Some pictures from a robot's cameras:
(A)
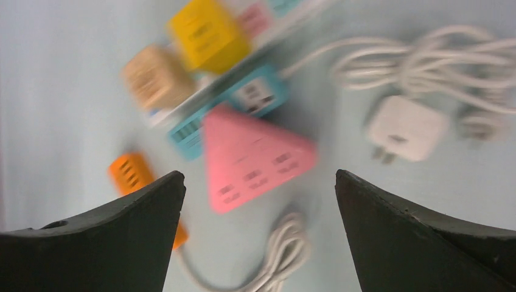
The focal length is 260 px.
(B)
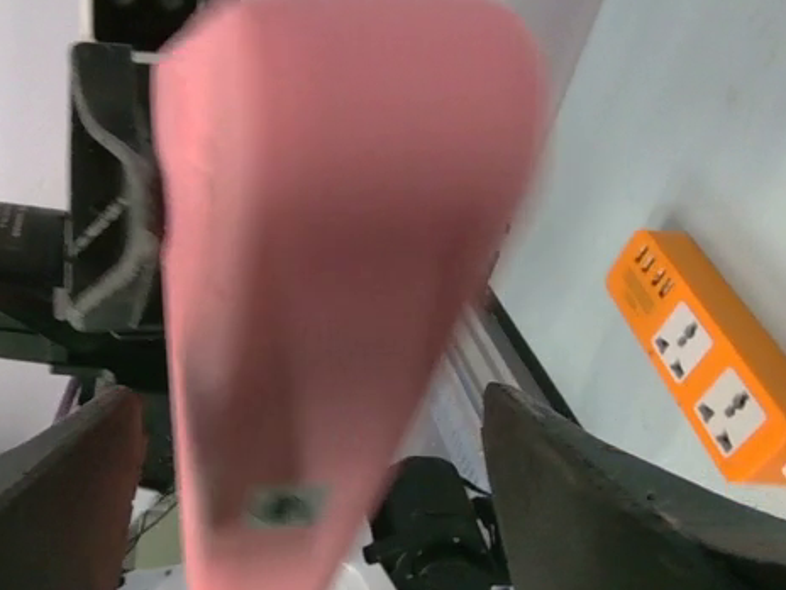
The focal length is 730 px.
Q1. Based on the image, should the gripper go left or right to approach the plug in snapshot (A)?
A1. Right.

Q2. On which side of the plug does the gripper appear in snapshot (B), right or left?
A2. Left.

